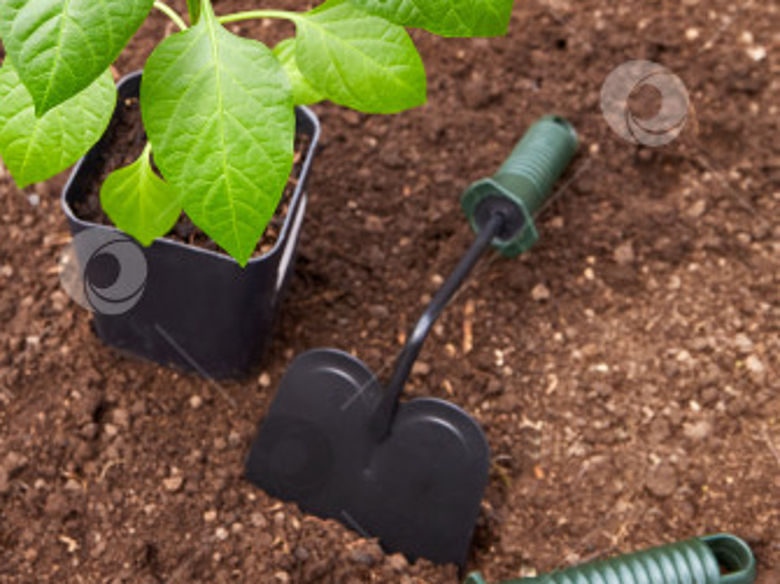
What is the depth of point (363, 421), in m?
1.144
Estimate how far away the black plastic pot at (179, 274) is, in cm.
115.6
